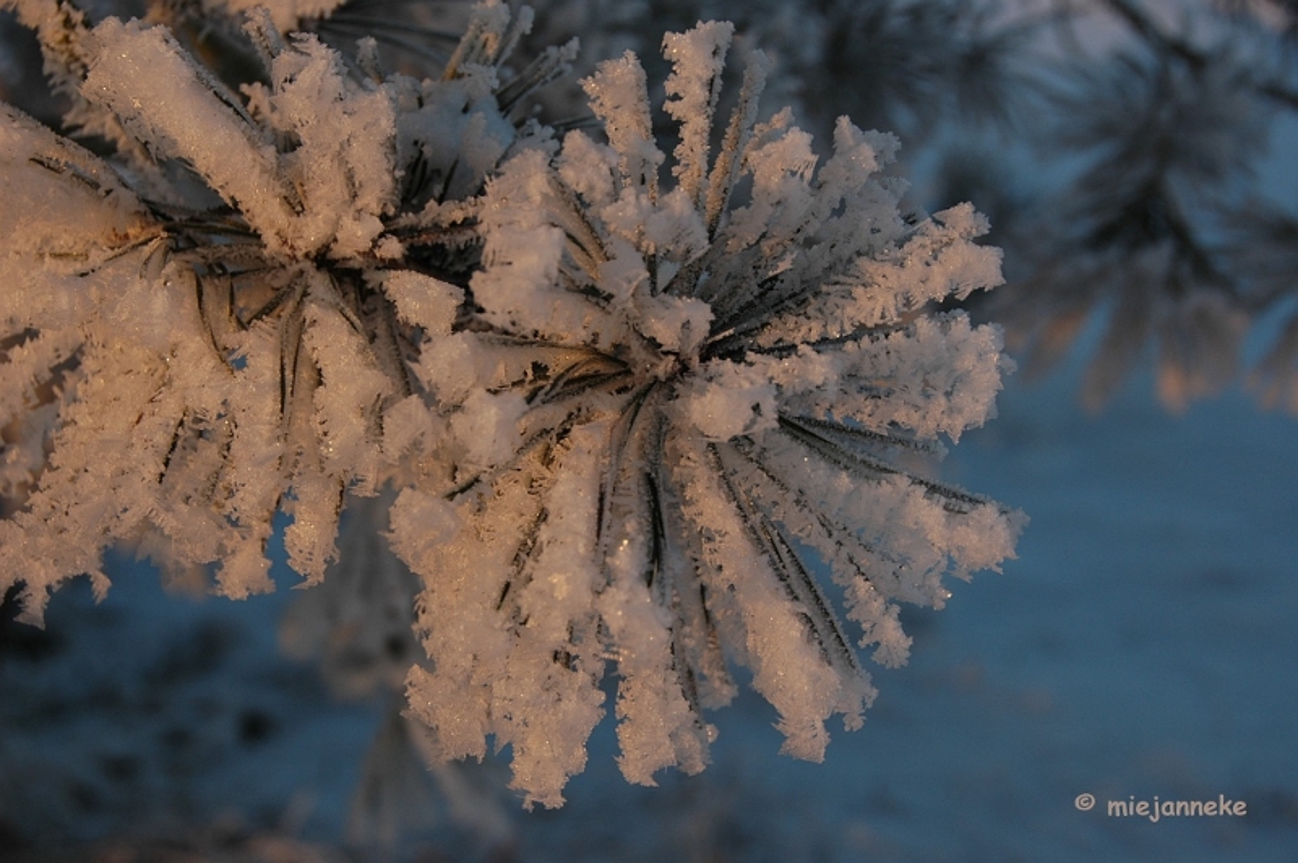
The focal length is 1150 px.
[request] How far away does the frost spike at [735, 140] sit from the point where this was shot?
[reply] 16.2cm.
